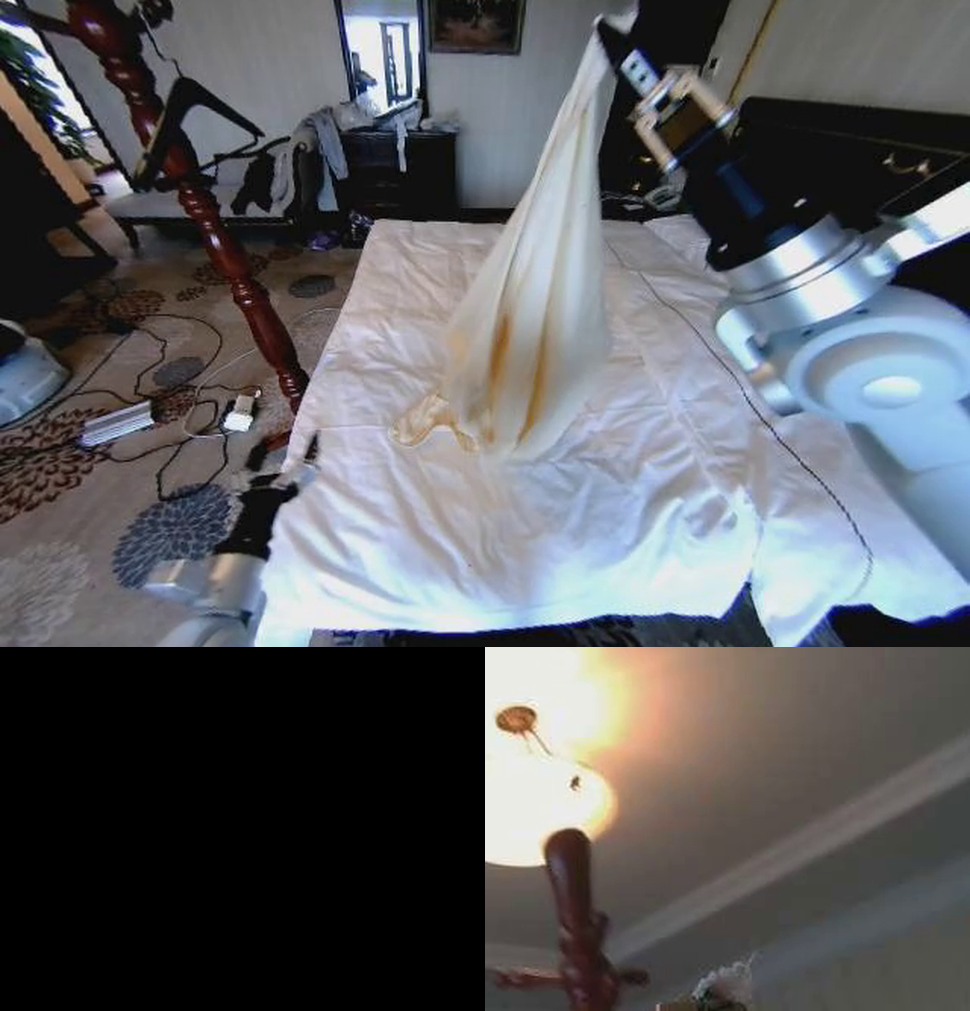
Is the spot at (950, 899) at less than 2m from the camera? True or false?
False.
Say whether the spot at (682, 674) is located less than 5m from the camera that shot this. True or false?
True.
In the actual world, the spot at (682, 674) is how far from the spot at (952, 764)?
1.38m.
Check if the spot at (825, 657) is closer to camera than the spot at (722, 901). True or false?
True.
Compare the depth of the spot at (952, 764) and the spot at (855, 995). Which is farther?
The spot at (855, 995).
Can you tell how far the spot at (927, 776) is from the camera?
2.97m.
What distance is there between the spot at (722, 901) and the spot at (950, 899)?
1.32m.
